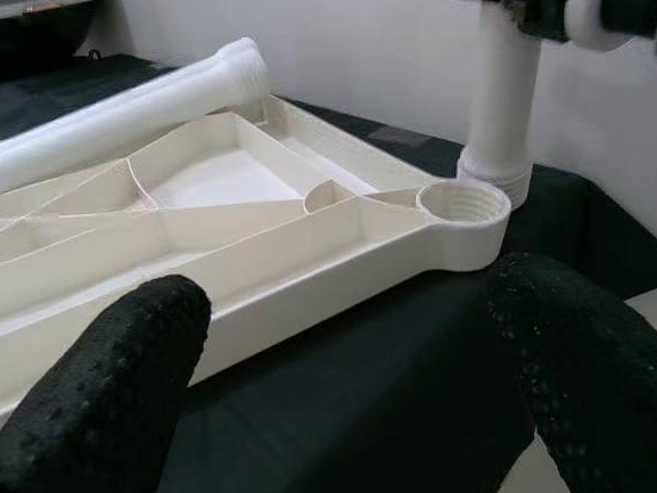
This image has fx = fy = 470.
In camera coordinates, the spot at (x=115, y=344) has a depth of 0.067 m.
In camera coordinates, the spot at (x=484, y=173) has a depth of 0.380 m.
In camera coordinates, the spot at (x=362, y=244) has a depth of 0.344 m.
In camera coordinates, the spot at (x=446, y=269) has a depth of 0.325 m.
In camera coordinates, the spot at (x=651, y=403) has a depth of 0.062 m.
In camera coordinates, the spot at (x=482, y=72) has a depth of 0.355 m.
